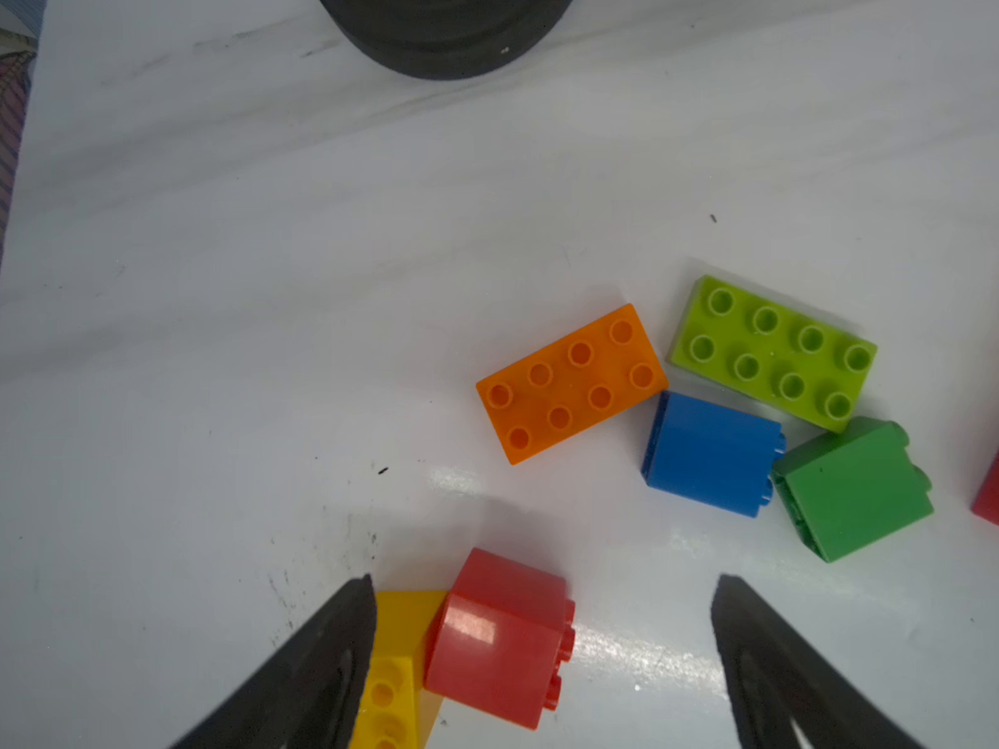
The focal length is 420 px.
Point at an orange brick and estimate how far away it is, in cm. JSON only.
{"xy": [572, 382], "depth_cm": 14.9}
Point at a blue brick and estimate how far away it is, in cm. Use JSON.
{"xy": [711, 454], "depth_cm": 14.0}
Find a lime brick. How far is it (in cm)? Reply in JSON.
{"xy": [772, 353], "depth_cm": 14.4}
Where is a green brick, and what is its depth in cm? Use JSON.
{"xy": [853, 489], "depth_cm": 13.8}
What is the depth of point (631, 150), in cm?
15.7
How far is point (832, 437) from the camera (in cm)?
14.6
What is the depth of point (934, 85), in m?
0.149
